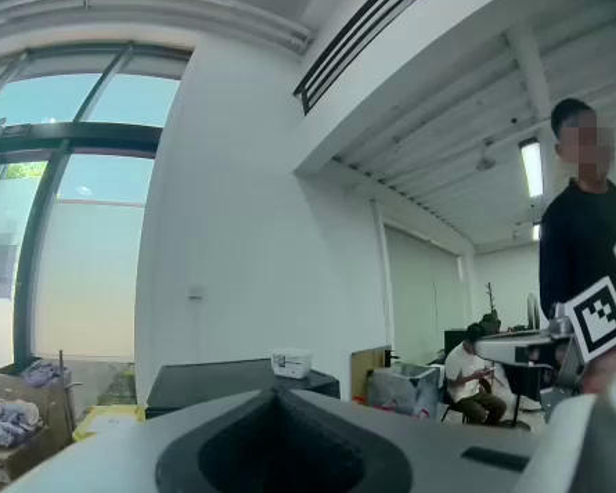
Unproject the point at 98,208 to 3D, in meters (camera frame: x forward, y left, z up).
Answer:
(1.198, 1.635, 0.395)

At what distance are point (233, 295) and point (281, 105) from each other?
2.093 metres

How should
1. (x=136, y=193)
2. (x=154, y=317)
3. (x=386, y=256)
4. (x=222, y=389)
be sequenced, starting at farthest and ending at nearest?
1. (x=386, y=256)
2. (x=136, y=193)
3. (x=154, y=317)
4. (x=222, y=389)

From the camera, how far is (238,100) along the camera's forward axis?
185.8 cm

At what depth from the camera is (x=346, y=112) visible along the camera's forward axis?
56.14 inches

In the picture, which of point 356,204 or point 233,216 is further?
point 356,204

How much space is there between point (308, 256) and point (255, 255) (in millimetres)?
463

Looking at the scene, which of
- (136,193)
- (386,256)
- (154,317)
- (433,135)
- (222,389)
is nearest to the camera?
(222,389)

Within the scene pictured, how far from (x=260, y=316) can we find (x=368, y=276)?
1225mm

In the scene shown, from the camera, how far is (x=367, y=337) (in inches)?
74.84

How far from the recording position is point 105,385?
2.740 ft

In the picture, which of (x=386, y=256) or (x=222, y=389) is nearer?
(x=222, y=389)

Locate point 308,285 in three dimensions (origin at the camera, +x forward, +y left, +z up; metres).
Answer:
(1.667, -0.004, -0.316)

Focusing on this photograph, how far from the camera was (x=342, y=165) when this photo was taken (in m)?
2.227

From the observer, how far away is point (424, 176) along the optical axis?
2.412 meters

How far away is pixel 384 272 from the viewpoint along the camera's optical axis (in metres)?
2.247

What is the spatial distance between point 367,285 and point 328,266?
1.707 ft

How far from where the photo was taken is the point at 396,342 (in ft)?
7.702

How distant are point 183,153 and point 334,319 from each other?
181.8 centimetres

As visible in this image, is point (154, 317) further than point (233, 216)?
No

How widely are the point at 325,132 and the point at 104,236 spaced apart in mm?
1899

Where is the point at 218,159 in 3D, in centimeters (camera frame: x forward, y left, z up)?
(154.0, 68.4, 71.1)

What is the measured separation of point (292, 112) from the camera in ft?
7.290
